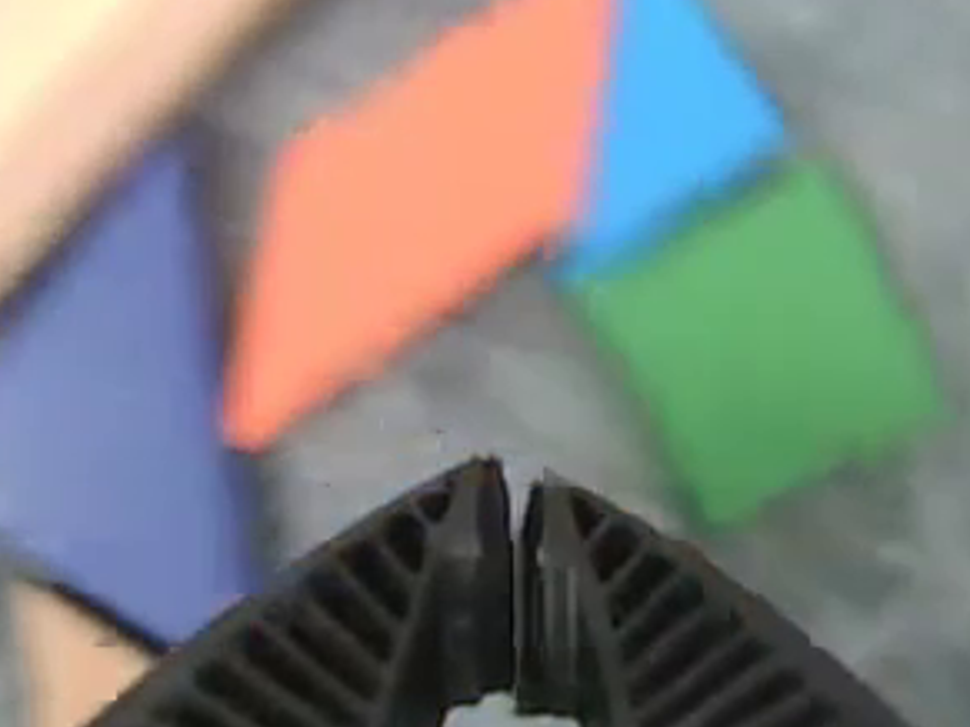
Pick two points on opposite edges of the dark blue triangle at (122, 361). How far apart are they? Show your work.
Actual span ~ 3.4 cm
Edges: (30, 279), (256, 482)
Span in pixels = sqrt((256 - 30)**2 + (482 - 279)**2) = 304 px
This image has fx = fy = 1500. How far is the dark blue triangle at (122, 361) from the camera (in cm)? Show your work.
Distance from the camera = focal length * actual span / span in pixels = 1500 * 3.4 / 304 = 16.8 cm
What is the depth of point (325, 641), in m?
0.103
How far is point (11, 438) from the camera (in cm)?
16.8
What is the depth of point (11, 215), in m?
0.168
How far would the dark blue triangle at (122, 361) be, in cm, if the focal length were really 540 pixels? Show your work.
Distance from the camera = focal length * actual span / span in pixels = 540 * 3.4 / 304 = 6.0 cm
